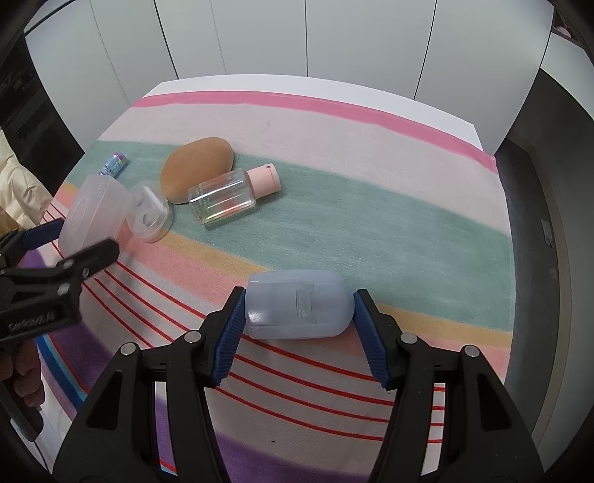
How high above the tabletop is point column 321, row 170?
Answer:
0.0 in
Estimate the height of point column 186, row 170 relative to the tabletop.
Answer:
0.6 in
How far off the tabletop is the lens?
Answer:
5.1 in
